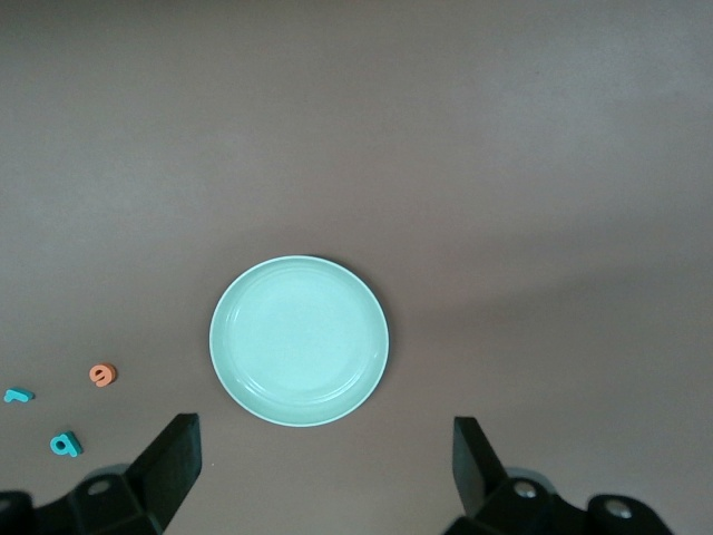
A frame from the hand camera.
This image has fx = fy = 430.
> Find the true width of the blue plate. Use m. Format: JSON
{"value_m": 0.197}
